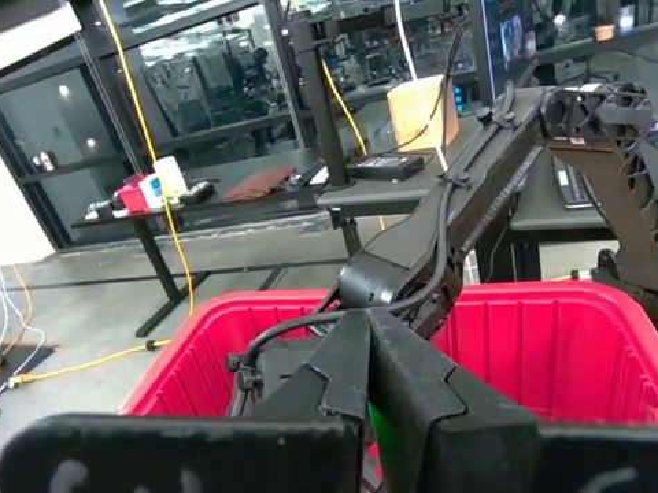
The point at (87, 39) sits 426.2 centimeters from the camera.
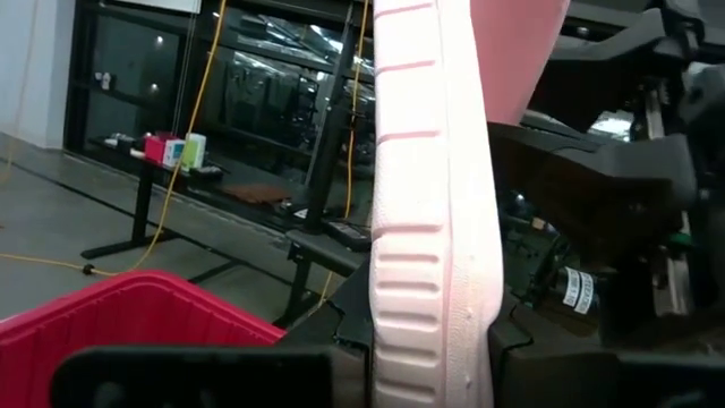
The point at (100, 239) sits 281.9 centimeters from the camera.
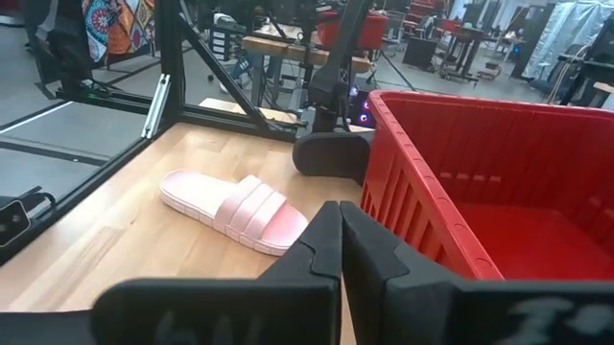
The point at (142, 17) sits 352.5 centimeters from the camera.
